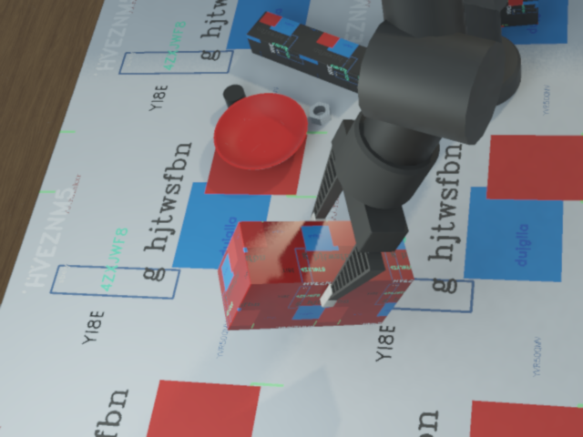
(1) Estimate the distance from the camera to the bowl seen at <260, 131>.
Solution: approx. 1.35 meters
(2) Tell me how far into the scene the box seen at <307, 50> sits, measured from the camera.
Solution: approx. 1.36 meters
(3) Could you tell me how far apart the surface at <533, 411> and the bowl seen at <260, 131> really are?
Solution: approx. 0.50 meters
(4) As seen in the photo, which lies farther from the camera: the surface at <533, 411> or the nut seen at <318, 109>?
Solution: the nut seen at <318, 109>
